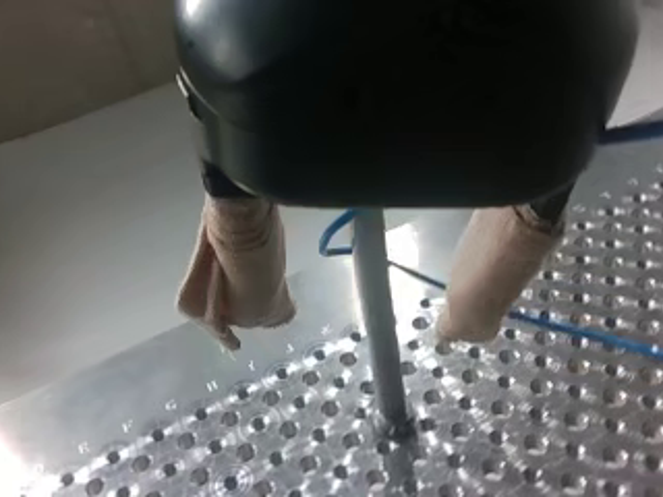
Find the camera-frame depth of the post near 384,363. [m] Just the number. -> 0.233
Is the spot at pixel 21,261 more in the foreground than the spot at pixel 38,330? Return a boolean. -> False
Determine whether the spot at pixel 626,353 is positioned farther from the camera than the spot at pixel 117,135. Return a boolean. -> False
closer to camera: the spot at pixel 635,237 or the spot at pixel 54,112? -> spot at pixel 635,237
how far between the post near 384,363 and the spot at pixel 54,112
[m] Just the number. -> 2.307
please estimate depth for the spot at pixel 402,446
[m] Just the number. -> 0.251
